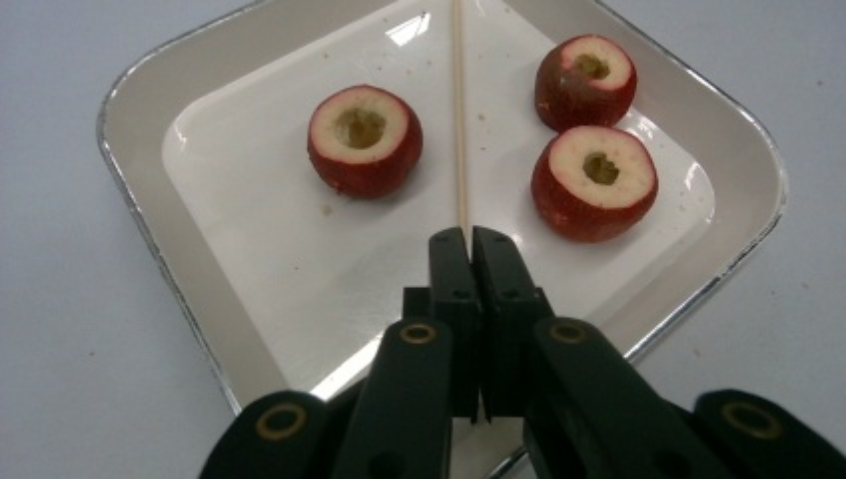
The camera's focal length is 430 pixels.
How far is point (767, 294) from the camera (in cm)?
11.8
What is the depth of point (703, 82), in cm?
12.5
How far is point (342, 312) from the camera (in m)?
0.114
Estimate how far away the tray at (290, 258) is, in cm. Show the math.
Actual size ≈ 16.7 cm
Edges: (138, 221), (769, 138)
Size in the image = √((769 − 138)² + (221 − 138)²) = 636 px
Distance from the camera = focal length × actual size ÷ size in the image = 430 × 16.7 ÷ 636 = 11.3 cm
